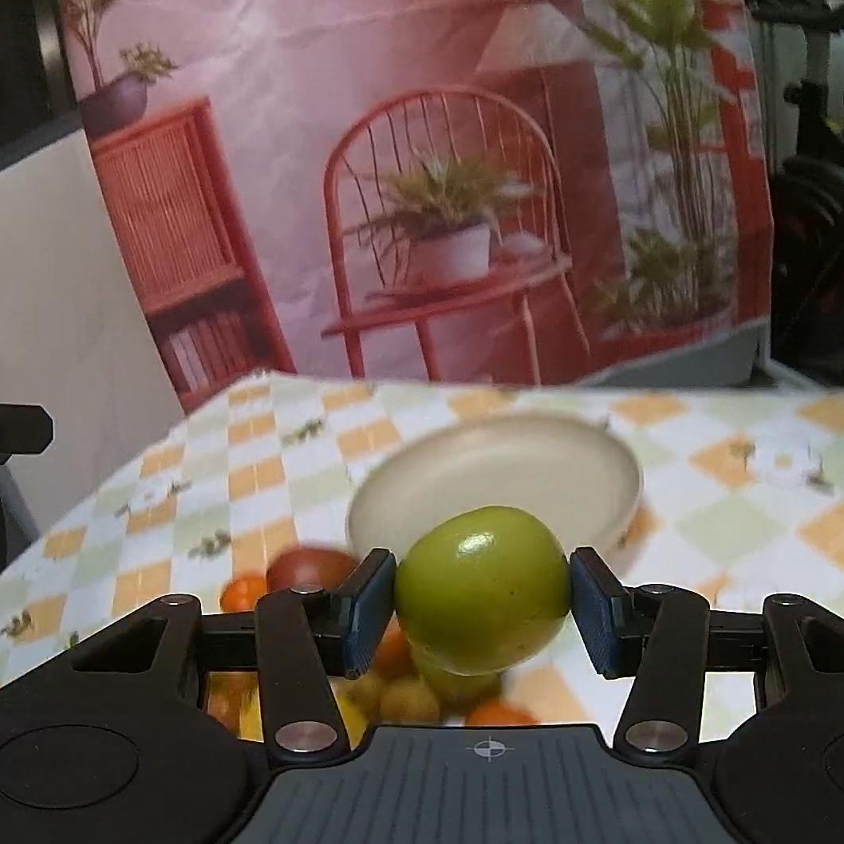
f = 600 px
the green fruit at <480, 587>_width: 4.0 centimeters
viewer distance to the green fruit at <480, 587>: 12.5 centimeters
